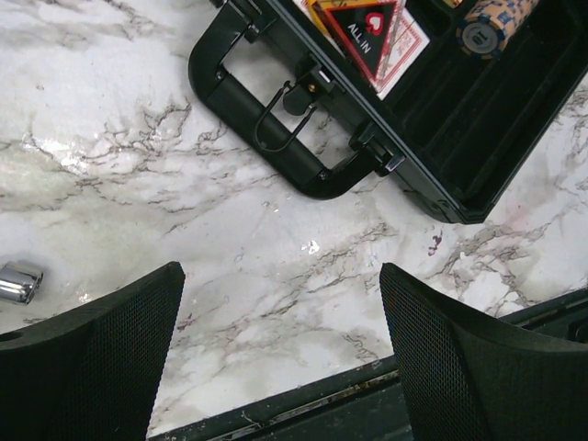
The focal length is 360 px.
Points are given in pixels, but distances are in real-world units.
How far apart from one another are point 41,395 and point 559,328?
0.466 metres

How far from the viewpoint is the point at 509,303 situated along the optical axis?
1.175 ft

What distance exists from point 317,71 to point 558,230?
0.318 metres

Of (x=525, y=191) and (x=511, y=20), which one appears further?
(x=525, y=191)

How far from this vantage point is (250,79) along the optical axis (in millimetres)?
253

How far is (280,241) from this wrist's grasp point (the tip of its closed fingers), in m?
0.123

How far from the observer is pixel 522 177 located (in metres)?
0.348

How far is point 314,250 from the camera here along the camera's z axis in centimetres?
28.2

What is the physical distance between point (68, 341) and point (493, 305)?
1.217 ft

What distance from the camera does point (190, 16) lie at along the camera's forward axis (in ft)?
0.773

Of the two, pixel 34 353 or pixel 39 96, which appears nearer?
pixel 34 353

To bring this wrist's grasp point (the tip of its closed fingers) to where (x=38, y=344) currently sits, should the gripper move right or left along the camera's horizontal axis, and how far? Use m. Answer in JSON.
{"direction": "left", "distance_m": 0.043}

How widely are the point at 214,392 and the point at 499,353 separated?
247 mm

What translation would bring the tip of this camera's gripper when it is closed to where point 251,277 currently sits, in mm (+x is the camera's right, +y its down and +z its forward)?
(-27, 20, 118)

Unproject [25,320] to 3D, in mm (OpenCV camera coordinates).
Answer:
(-169, 59, 221)

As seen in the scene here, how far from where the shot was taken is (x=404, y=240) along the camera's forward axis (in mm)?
309

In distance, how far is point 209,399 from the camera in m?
0.265

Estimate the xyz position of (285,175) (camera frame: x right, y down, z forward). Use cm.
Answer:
(-0.8, -3.5, 25.6)

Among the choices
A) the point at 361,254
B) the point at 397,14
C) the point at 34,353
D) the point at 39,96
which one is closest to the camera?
the point at 34,353

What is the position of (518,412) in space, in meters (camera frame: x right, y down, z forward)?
(0.038, 0.032, 0.061)

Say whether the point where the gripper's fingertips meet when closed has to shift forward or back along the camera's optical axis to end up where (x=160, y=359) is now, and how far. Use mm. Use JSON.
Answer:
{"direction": "back", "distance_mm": 24}

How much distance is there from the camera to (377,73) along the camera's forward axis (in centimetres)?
24.9

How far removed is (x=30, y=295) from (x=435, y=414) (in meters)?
0.226

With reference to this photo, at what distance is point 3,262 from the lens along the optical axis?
0.703 feet

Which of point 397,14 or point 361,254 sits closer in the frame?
point 397,14

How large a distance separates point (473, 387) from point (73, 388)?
0.276ft

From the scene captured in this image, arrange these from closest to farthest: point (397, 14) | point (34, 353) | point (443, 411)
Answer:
point (34, 353)
point (443, 411)
point (397, 14)
